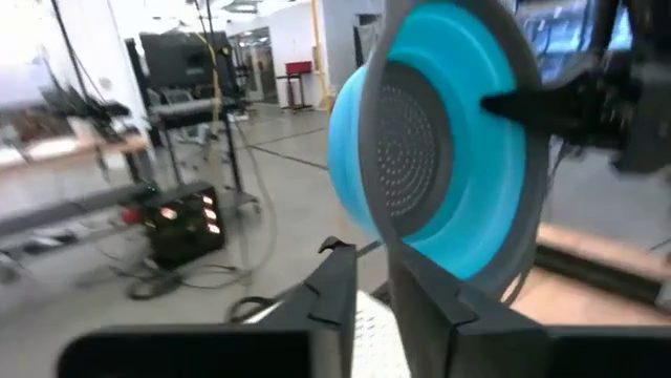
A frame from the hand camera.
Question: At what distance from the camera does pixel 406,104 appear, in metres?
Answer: 0.265 m.

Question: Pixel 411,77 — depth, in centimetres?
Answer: 26.5 cm.

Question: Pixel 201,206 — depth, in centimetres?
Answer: 238.1 cm.

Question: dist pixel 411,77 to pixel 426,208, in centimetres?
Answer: 10.4 cm.

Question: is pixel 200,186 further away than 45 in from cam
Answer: Yes.

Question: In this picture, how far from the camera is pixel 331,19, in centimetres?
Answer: 566.6 cm.

